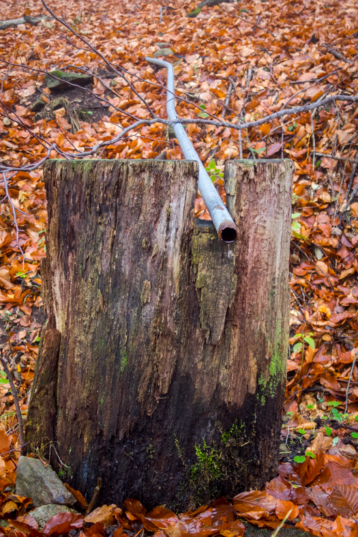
(1) depth of the gray rock near (41, 484)
Reply in plain English.
Solution: Looks like 75.3 centimeters.
(2) Can u tell how long the gray rock near (41, 484) is
Reply in plain English.
Solution: Probably 13.3 centimeters.
(3) Could you estimate how far the tree stump is from the camera? Reply in plain English.
Solution: About 72.9 centimeters.
(4) the tree stump how wide
Reply in plain English.
Solution: Close to 47.2 centimeters.
(5) What's the real length of the tree stump, longest dimension? Reply in plain English.
Solution: My estimate is 67.0 centimeters.
